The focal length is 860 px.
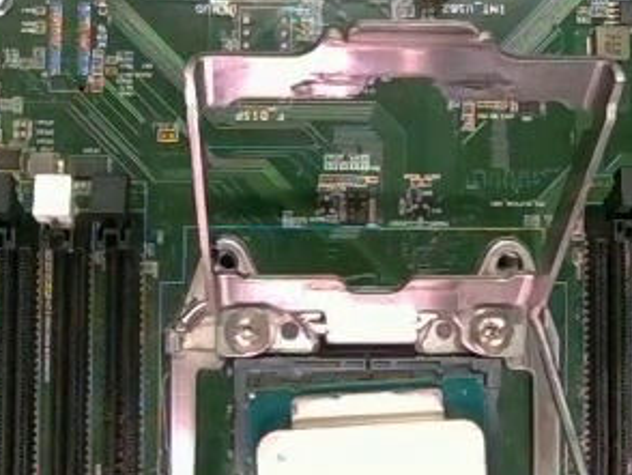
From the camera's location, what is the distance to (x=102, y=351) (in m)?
0.166

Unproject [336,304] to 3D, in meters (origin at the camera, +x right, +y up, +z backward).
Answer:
(0.004, -0.012, -0.163)

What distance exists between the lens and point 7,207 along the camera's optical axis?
0.149 meters

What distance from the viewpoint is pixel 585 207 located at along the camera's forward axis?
169 millimetres

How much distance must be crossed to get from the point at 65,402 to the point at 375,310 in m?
0.062

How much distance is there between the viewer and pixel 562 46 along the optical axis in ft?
0.557

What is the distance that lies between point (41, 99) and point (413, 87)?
0.074 metres

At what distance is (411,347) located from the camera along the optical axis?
165 mm

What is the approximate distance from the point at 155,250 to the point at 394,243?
47 mm

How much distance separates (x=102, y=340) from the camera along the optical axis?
166 mm

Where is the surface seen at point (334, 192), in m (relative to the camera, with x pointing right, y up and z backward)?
(0.004, 0.009, -0.169)

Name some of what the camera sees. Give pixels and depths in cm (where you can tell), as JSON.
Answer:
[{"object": "shiny hinged metal retention plate", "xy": [398, 80]}, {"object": "green motherboard", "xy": [13, 69], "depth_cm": 16.6}]

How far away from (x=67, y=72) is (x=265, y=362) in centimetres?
6.9

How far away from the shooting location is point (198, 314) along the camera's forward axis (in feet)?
0.545

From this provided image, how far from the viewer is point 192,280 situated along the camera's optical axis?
0.548ft
